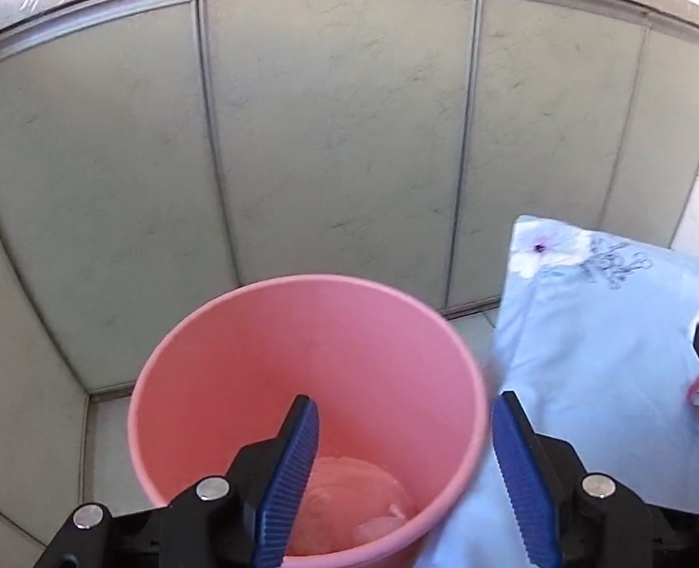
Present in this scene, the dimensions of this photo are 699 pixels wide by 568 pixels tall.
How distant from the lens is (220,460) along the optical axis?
331 mm

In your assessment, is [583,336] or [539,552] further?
[583,336]

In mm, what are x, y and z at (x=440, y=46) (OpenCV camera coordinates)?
(126, -356, 582)

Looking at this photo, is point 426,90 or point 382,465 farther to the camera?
point 426,90

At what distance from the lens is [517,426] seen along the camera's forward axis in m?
0.098

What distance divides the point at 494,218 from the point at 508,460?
30.53 inches

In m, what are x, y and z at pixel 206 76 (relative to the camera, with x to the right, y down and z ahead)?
(-0.198, -0.274, 0.525)

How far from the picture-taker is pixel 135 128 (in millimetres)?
534

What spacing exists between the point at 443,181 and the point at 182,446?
0.608 metres

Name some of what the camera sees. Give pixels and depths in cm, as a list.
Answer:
- cloth (591, 381): 26.5 cm
- cabinets (340, 130): 63.1 cm

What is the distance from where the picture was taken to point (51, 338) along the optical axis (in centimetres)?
67.8

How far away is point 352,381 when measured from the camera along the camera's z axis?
1.287ft

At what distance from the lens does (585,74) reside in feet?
2.175

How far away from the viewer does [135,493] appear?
670mm

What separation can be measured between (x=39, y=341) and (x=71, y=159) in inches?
12.76

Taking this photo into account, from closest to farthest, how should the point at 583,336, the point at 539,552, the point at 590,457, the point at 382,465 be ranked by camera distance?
the point at 539,552 < the point at 590,457 < the point at 583,336 < the point at 382,465

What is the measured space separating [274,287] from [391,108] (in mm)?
406

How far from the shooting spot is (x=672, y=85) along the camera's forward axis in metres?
0.716
